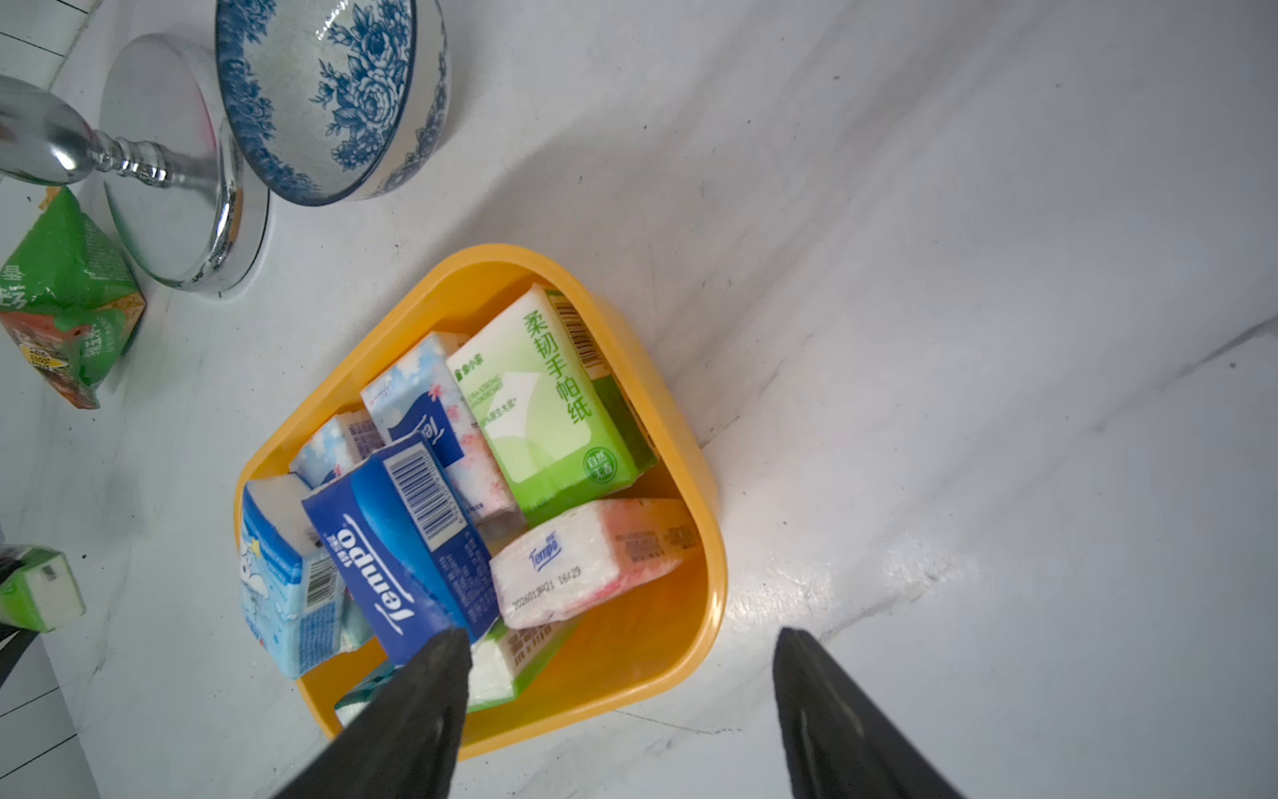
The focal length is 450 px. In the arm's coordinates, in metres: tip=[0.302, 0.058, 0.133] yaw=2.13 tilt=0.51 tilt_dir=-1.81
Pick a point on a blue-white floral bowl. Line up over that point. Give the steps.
Blue-white floral bowl: pixel (330, 70)
Going straight down, the gripper lands at: (718, 493)
Offset right in the picture ~ -0.196 m
Offset up in the picture ~ 0.191 m
Picture right, in the arm's axes = (cos(yaw), sin(yaw)) = (cos(2.13), sin(2.13)) = (-0.531, 0.848)
Picture up, in the arm's axes = (-sin(yaw), cos(yaw)) = (-0.848, -0.531)
Move = offset right * picture right + offset up * picture up = -0.196 * (-0.531, 0.848) + 0.191 * (-0.848, -0.531) = (-0.058, -0.268) m
Target = tip + move = (0.302, 0.058) + (-0.058, -0.268) = (0.244, -0.210) m
Length of the move = sqrt((-0.058)**2 + (-0.268)**2) = 0.274 m
Lined up to begin with (within 0.02 m)? 0.274 >= 0.02, so no
